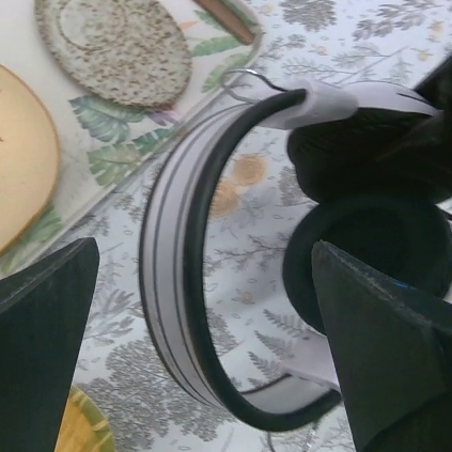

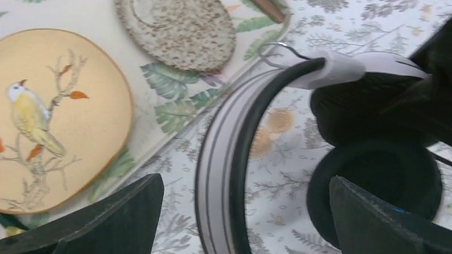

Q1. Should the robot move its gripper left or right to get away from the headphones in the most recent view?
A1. left

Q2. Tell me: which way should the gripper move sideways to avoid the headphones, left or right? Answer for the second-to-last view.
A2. left

